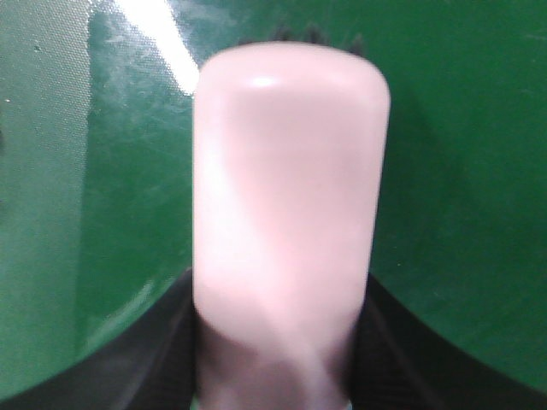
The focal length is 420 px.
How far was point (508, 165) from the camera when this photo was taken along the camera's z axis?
195 millimetres

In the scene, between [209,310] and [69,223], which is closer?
[209,310]

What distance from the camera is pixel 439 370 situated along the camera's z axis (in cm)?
7.1

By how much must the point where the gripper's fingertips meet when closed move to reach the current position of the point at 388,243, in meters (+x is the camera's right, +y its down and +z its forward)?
(0.057, -0.004, 0.090)

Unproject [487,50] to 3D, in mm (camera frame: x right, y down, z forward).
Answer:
(92, -60, 183)

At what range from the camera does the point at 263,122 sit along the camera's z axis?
0.271ft

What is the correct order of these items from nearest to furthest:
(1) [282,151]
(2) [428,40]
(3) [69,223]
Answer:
(1) [282,151]
(2) [428,40]
(3) [69,223]

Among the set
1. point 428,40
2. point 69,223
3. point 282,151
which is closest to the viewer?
point 282,151

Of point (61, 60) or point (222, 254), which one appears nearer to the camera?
point (222, 254)

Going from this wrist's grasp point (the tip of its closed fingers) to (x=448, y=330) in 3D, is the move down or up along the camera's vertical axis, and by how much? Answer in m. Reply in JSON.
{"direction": "down", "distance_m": 0.042}

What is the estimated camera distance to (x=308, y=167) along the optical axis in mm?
86

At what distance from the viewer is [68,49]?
0.20 m

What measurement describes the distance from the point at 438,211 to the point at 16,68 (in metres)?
0.21

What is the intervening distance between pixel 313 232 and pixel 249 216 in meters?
0.01

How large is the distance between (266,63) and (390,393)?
0.236 ft

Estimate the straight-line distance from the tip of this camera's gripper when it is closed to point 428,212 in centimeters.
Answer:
11.4

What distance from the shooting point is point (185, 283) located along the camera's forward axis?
11.0 centimetres

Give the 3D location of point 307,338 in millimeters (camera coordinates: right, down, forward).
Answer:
(8, 34, 98)

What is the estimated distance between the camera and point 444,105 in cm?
19.0

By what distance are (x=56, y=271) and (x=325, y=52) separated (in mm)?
202

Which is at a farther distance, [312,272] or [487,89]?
[487,89]

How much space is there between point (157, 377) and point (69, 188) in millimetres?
160

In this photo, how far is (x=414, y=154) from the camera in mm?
197

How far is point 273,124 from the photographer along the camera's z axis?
0.271 feet

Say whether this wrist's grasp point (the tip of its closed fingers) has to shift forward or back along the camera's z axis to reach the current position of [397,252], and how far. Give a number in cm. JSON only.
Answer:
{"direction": "forward", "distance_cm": 9.1}

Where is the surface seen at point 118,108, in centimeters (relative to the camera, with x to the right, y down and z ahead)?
(-7.3, -3.9, 20.1)
